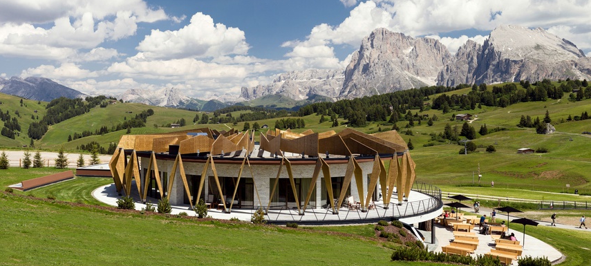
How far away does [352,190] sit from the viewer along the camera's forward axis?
4421cm

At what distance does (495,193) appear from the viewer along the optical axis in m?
75.6

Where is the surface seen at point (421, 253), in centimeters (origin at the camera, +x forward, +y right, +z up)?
(2474, 742, -711)

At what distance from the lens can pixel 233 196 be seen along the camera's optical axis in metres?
39.8

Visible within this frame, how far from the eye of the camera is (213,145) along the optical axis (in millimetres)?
43652

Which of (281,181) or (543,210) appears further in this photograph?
(543,210)

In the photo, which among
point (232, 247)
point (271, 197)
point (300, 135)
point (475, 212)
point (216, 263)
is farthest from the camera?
point (475, 212)

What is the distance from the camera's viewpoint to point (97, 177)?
64912 millimetres

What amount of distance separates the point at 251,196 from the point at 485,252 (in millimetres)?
21513

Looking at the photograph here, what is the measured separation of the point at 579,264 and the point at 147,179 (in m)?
38.8

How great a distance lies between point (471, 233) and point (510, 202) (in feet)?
98.9

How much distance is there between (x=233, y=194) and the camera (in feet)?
130

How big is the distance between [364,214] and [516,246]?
41.4 feet

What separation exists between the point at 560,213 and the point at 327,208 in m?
37.7

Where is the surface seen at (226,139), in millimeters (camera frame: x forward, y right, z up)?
(46447, -7733, -785)

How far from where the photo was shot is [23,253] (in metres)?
16.3

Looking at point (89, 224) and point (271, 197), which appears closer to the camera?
point (89, 224)

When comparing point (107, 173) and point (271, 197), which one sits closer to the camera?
point (271, 197)

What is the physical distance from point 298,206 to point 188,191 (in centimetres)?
1086

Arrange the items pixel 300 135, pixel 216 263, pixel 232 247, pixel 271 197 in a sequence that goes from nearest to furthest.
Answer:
pixel 216 263, pixel 232 247, pixel 271 197, pixel 300 135

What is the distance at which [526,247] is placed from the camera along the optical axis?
3734 centimetres

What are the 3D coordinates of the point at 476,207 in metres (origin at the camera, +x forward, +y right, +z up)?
(59.21, 25.39, -10.49)

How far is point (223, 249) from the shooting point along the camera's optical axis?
22675 mm
